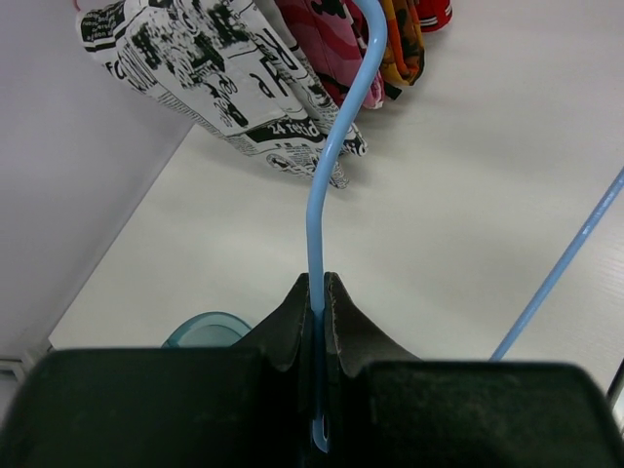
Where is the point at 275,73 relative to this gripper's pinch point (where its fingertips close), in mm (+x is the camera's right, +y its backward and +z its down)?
(-38, -186, -161)

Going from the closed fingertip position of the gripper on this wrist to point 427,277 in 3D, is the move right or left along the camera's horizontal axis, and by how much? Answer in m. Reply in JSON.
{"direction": "right", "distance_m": 0.122}

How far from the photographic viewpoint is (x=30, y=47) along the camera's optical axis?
0.513 meters

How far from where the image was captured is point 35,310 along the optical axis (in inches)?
25.50

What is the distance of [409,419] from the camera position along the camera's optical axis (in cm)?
3.0

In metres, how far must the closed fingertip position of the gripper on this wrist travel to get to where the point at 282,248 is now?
0.377

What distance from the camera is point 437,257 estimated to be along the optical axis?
0.427 metres

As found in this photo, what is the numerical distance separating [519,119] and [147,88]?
42.7cm

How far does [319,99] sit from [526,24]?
0.340 meters

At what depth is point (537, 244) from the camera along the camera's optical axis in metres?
0.389

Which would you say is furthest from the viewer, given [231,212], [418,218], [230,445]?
[231,212]

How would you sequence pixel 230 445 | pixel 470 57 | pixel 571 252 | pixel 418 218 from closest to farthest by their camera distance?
pixel 230 445, pixel 571 252, pixel 418 218, pixel 470 57

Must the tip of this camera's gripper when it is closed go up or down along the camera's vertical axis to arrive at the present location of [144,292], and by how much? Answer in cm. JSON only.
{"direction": "down", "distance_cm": 7.4}

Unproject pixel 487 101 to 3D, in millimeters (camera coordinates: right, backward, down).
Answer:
(213, -474, -166)

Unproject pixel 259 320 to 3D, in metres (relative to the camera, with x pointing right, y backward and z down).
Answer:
(-0.074, -0.495, 0.111)

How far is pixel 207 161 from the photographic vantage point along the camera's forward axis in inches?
25.93

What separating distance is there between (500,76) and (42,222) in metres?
0.710

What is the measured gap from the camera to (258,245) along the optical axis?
21.30 inches

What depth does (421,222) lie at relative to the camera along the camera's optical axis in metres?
0.451

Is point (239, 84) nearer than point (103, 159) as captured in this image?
Yes

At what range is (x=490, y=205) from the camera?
424mm

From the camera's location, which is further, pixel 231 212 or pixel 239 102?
pixel 231 212

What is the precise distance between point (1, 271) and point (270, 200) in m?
0.438

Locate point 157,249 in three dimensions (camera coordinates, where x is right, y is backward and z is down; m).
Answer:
(-0.265, -0.629, 0.024)

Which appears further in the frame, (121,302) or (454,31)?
(121,302)

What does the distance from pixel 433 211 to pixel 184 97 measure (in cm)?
30.7

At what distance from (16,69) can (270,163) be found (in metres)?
0.372
